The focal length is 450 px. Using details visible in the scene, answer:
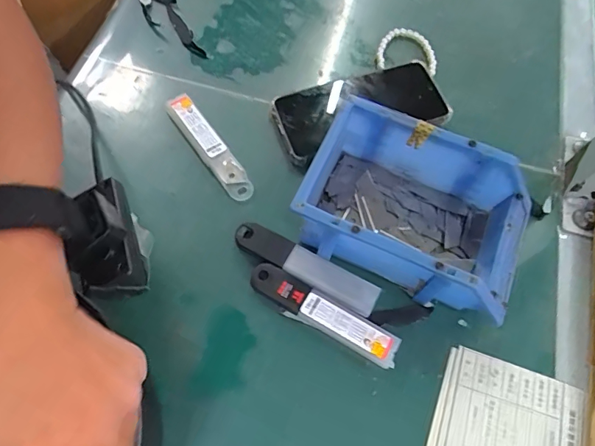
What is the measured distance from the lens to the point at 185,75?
473mm

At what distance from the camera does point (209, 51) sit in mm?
484

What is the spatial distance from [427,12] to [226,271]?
426mm

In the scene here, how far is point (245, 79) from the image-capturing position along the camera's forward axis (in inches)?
18.44

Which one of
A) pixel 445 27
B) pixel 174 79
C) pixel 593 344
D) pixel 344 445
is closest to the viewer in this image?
pixel 344 445

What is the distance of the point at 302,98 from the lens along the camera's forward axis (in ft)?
1.479

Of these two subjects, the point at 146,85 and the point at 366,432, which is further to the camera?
the point at 146,85

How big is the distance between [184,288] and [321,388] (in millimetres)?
135

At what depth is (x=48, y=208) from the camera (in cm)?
22.0

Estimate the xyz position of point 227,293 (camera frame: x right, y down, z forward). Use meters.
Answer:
(-0.058, 0.058, 0.372)

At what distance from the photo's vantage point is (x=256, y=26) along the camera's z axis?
1.663 feet

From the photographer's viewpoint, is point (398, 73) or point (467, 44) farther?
point (467, 44)

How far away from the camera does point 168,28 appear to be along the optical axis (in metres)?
0.500

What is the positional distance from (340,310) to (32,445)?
22.9 cm

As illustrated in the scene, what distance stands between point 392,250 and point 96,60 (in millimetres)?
391

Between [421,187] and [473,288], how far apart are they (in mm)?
129

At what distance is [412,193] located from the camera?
1.360 ft

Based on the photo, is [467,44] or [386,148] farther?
[467,44]

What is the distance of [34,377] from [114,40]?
416 millimetres

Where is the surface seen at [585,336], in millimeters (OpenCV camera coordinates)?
(235, 93, 369)

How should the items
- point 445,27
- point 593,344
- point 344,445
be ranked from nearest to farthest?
point 344,445 → point 593,344 → point 445,27

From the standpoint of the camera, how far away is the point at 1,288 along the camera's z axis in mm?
194

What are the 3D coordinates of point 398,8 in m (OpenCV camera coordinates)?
(0.134, -0.285, 0.601)
